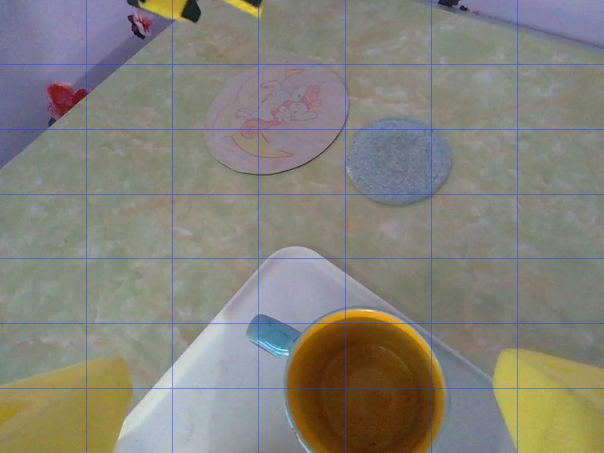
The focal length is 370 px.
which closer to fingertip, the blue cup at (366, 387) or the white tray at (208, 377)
the blue cup

